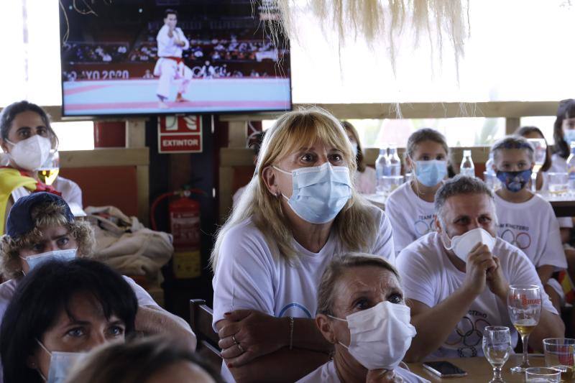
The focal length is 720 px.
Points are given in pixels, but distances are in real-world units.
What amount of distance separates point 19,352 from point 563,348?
4.43 ft

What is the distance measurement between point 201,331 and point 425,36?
1260 mm

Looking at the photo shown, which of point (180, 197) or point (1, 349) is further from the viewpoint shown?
point (180, 197)

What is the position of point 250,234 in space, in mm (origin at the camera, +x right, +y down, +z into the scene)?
(-108, 126, 2121)

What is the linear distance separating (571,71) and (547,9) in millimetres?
4099

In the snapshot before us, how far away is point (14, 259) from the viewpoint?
2354mm

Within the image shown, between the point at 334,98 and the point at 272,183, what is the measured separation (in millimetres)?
3404

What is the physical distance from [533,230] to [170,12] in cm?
312

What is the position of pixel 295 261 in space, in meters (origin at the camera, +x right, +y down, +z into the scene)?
(0.02, 0.21, 2.13)

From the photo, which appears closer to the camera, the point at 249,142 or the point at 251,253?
the point at 251,253

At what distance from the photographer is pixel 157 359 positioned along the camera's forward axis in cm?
73

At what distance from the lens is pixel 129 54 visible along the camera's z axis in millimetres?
5348

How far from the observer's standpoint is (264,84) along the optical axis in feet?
18.2

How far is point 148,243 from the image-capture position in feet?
15.9

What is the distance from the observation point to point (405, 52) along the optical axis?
1.09 m

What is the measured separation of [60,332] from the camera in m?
1.60

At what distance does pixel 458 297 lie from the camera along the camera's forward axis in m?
2.33

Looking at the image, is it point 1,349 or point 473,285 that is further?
point 473,285

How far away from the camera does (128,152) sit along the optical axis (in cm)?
548

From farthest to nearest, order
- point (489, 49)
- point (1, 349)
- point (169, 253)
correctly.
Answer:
point (169, 253) > point (1, 349) > point (489, 49)

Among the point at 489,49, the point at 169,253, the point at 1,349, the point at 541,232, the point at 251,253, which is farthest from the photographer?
the point at 169,253

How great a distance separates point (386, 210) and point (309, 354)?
6.92 ft

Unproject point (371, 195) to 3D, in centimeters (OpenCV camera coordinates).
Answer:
(58, 2, 501)
